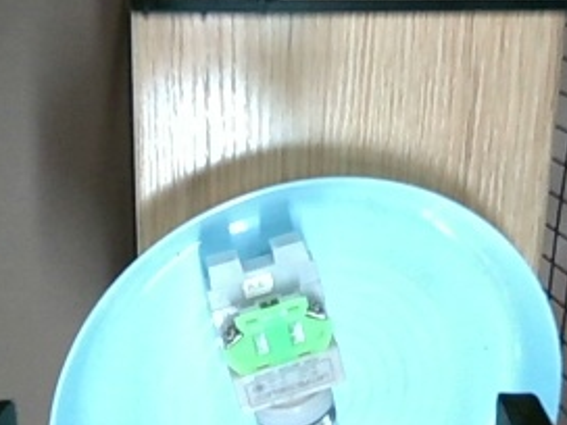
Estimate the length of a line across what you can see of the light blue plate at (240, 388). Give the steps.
Physical size ~ 18.2 cm
Edge pixels: (57, 388), (559, 388)
Size in the image = 559 - 57 = 502 px
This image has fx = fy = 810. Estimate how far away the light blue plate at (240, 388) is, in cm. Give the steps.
Depth = focal length * physical size / size in the image = 810 * 18.2 / 502 = 29.4 cm
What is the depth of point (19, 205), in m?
0.426
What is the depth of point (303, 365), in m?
0.261
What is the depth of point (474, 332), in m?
0.308
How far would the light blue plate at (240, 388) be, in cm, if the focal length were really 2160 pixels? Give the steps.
Depth = focal length * physical size / size in the image = 2160 * 18.2 / 502 = 78.3 cm
